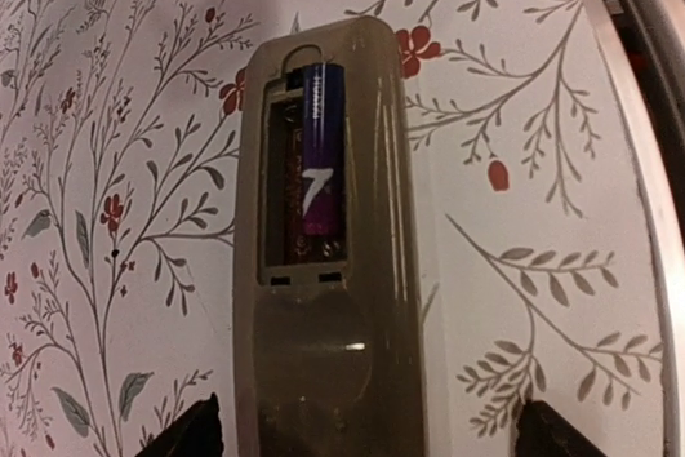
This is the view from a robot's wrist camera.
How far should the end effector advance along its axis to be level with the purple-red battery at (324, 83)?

Around 5 centimetres to go.

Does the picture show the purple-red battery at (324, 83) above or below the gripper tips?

In the picture, the purple-red battery at (324, 83) is above the gripper tips.

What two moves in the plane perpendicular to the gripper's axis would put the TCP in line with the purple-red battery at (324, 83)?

It needs 1 centimetre to the left and 7 centimetres up.

